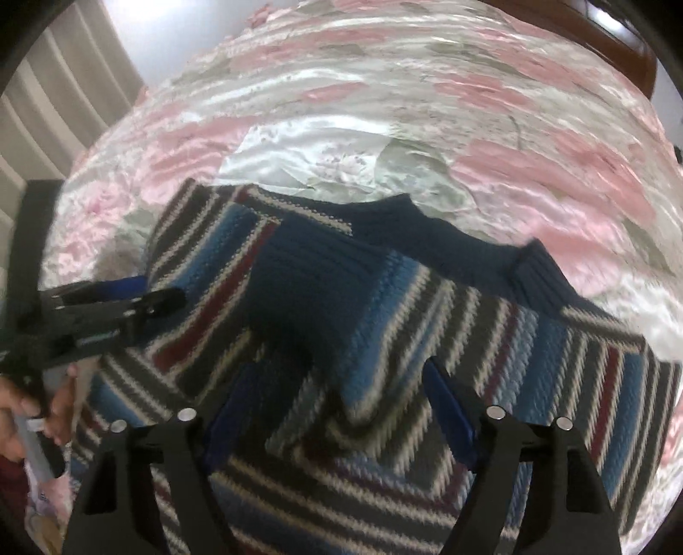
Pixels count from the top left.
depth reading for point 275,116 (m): 0.274
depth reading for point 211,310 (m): 0.182
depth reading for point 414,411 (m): 0.144
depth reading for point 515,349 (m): 0.146
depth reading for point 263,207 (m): 0.218
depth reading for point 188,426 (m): 0.064
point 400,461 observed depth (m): 0.131
